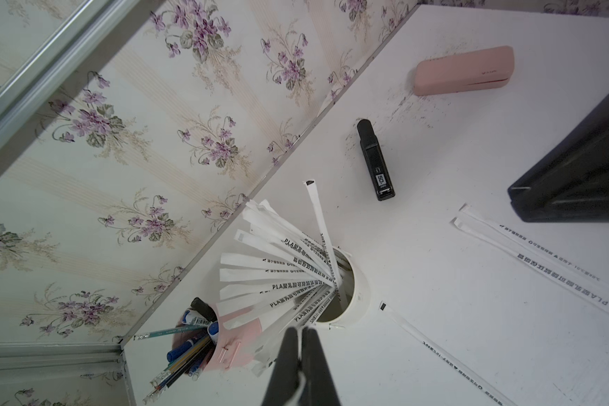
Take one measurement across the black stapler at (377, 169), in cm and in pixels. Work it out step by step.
Actual span ~ 15.4 cm
Opposite edges: (361, 119), (387, 199)
Apparent span = sqrt((387 - 361)**2 + (199 - 119)**2) = 84 px
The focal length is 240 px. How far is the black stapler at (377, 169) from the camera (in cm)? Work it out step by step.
Distance = focal length * actual span / apparent span = 240 * 15.4 / 84 = 44.0 cm
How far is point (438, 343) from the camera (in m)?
0.33
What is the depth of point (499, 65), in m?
0.43
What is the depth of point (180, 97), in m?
0.43
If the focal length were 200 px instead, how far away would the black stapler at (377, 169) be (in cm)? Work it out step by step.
Distance = focal length * actual span / apparent span = 200 * 15.4 / 84 = 36.7 cm
